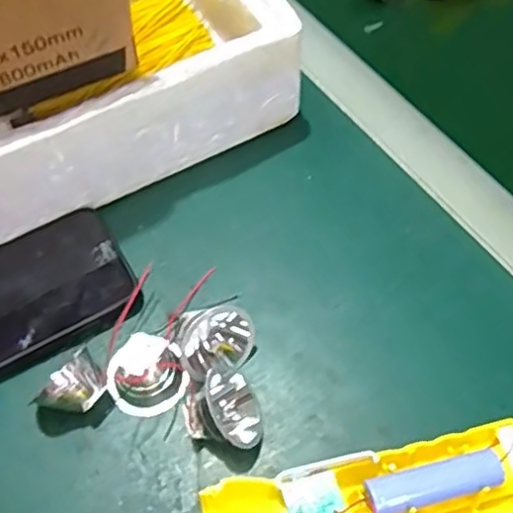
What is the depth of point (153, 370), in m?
0.34
